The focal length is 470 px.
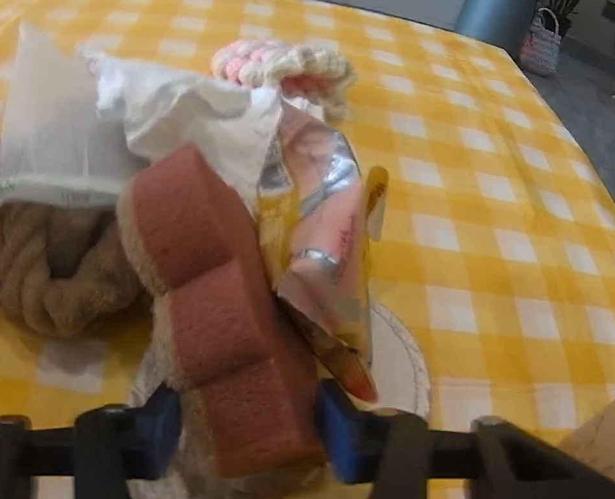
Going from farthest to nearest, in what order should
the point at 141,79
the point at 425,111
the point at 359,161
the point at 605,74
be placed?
1. the point at 605,74
2. the point at 425,111
3. the point at 359,161
4. the point at 141,79

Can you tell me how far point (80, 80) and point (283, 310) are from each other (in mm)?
152

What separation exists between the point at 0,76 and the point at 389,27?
0.387m

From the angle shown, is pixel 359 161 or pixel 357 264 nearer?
pixel 357 264

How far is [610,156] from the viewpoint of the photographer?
137.0cm

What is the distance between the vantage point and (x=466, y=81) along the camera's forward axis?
43.9 centimetres

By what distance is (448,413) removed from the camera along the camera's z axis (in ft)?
0.715

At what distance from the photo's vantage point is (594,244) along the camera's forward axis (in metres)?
0.331

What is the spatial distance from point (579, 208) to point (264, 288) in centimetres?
31.5

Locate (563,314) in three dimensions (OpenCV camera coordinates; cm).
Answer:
(16.5, 3.9, 27.7)

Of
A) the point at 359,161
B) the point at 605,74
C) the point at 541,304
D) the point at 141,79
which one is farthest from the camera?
the point at 605,74

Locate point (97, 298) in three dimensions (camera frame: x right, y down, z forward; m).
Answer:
(-0.080, 0.018, 0.172)

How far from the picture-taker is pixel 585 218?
34.9 centimetres

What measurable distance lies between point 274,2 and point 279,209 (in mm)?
351

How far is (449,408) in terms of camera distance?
22.0cm

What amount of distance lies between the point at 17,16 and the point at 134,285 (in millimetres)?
365

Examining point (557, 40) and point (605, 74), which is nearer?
point (557, 40)

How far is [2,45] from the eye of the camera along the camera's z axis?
0.324m

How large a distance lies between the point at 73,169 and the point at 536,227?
0.299 m

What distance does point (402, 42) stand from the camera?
46.5 centimetres

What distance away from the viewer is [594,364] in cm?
25.8

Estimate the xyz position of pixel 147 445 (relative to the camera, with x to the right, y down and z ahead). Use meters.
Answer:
(-0.032, 0.041, 0.090)
